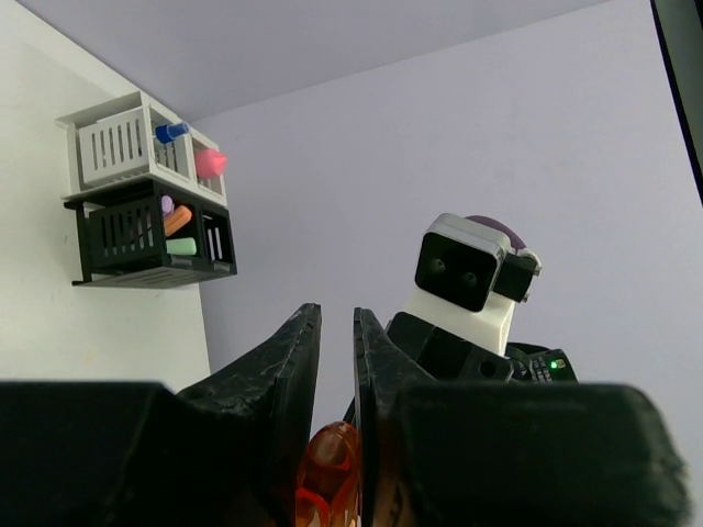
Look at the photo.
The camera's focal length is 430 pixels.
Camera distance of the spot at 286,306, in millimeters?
814
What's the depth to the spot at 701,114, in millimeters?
2072
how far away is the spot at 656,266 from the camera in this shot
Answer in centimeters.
68.1
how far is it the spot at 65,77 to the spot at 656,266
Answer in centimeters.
91.7
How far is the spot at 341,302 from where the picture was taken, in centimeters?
79.3
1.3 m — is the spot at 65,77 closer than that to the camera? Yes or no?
yes
